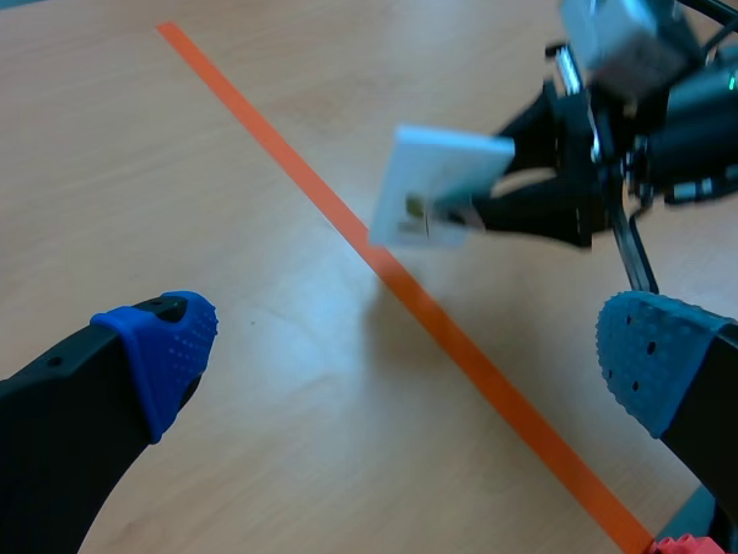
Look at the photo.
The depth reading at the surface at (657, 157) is 231 millimetres.
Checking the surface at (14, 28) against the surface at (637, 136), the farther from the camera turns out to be the surface at (14, 28).
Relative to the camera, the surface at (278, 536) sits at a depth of 244 millimetres.
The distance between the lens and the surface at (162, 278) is 321 millimetres.
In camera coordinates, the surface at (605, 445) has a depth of 283 millimetres.
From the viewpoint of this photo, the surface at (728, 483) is 80 millimetres away.
